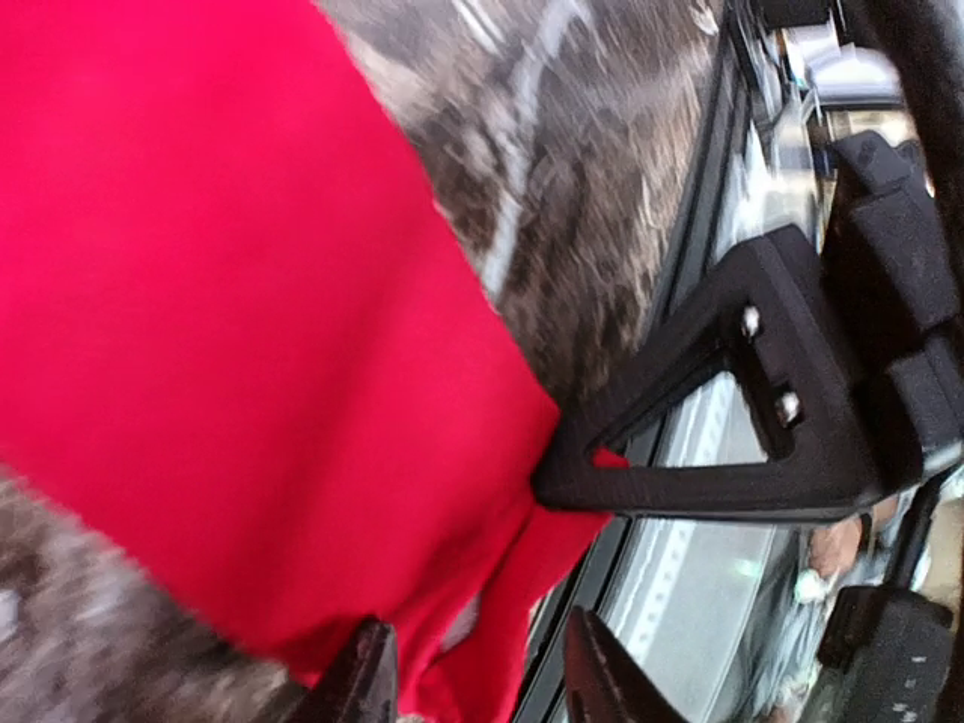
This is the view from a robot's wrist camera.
What move in the plane at right angles to the fingers makes the tool tip face the sock near x=226, y=302 head-on?
(1) 3.9 centimeters to the right, then 6.3 centimeters down (2) 3.9 centimeters to the left, then 6.3 centimeters up (3) 3.9 centimeters to the right, then 6.3 centimeters up (4) 3.9 centimeters to the left, then 6.3 centimeters down
Answer: 2
How far is it, along the gripper's heading, from the fingertips to the sock near x=226, y=302 (centimetres)?
Answer: 0.7 centimeters.
